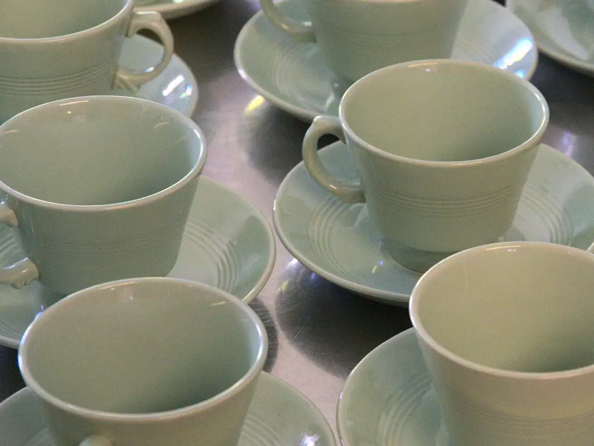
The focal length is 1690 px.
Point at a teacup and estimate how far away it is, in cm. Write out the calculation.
Position in the image: (435, 151)
Endpoints: (307, 168), (540, 137)
Size in the image = sqrt((540 - 307)^2 + (168 - 137)^2) = 235 px
Physical size: about 10.4 cm
Depth = focal length * physical size / size in the image = 1690 * 10.4 / 235 = 74.8 cm
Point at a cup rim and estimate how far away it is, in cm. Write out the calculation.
Position in the image: (156, 414)
Endpoints: (17, 365), (267, 348)
Size in the image = sqrt((267 - 17)^2 + (365 - 348)^2) = 251 px
Physical size: about 8.7 cm
Depth = focal length * physical size / size in the image = 1690 * 8.7 / 251 = 58.6 cm
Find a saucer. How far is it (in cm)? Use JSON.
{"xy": [375, 261], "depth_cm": 75.5}
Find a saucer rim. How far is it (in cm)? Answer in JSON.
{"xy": [402, 296], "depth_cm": 70.5}
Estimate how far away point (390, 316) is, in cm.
72.8
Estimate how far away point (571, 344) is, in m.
0.66
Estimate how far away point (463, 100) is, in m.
0.78
